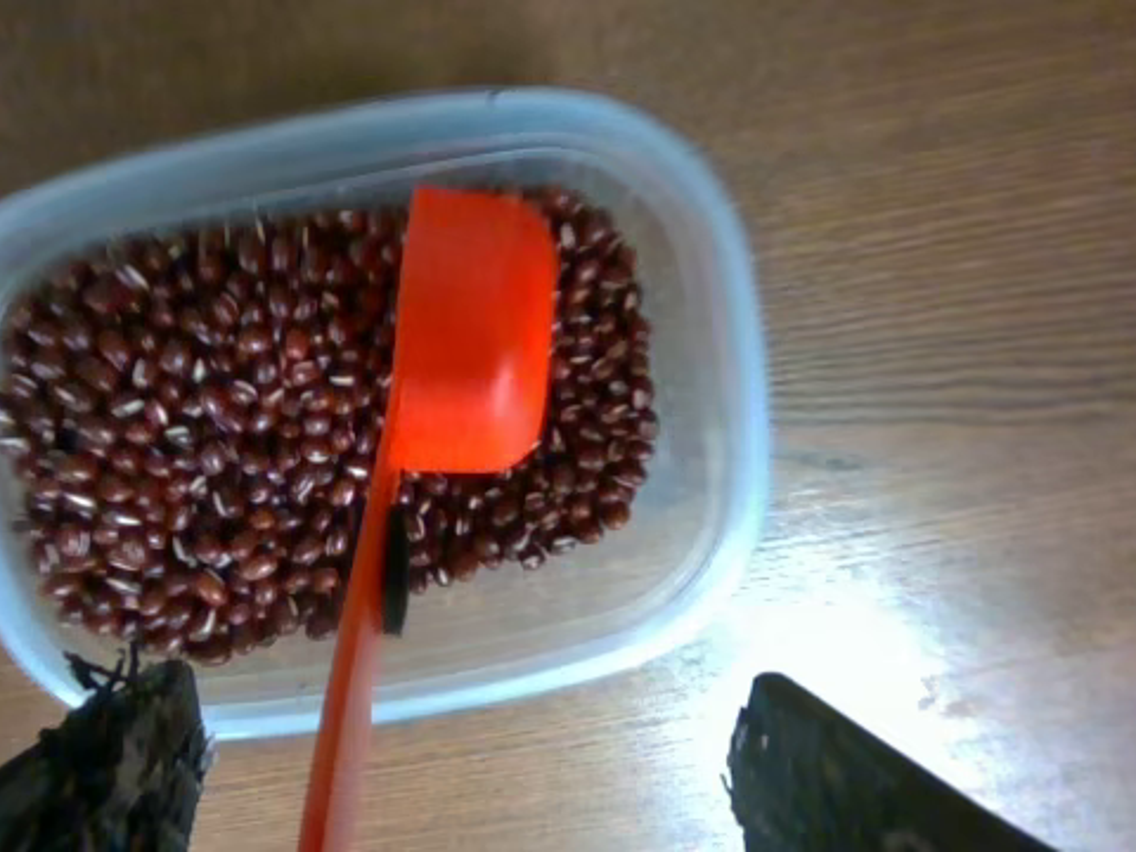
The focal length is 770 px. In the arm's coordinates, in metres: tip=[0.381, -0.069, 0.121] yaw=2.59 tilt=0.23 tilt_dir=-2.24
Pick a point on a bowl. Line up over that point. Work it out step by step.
Bowl: pixel (519, 635)
Going straight down, the gripper lands at: (469, 494)
Offset right in the picture ≈ 0.010 m
Offset up in the picture ≈ -0.024 m
Picture right, in the arm's axes = (cos(yaw), sin(yaw)) = (cos(2.59), sin(2.59)) = (-0.852, 0.524)
Picture up, in the arm's axes = (-sin(yaw), cos(yaw)) = (-0.524, -0.852)
Move = offset right · picture right + offset up · picture up = 0.010 · (-0.852, 0.524) + (-0.024) · (-0.524, -0.852) = (0.004, 0.026) m
Goal = tip + move = (0.381, -0.069) + (0.004, 0.026) = (0.385, -0.043) m
Length of the move = √(0.004² + 0.026²) = 0.026 m
Lined up already (within 0.02 m)? 0.026 ≥ 0.02, so no
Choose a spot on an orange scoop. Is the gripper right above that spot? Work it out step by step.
Orange scoop: pixel (467, 403)
Going straight down, the gripper lands at: (469, 494)
Offset right in the picture ≈ -0.001 m
Offset up in the picture ≈ 0.029 m
Picture right, in the arm's axes = (cos(yaw), sin(yaw)) = (cos(2.59), sin(2.59)) = (-0.852, 0.524)
Picture up, in the arm's axes = (-sin(yaw), cos(yaw)) = (-0.524, -0.852)
Move = offset right · picture right + offset up · picture up = -0.001 · (-0.852, 0.524) + 0.029 · (-0.524, -0.852) = (-0.014, -0.025) m
Goal = tip + move = (0.381, -0.069) + (-0.014, -0.025) = (0.367, -0.094) m
Length of the move = √((-0.014)² + (-0.025)²) = 0.029 m
Lined up (within 0.02 m)? 0.029 ≥ 0.02, so no
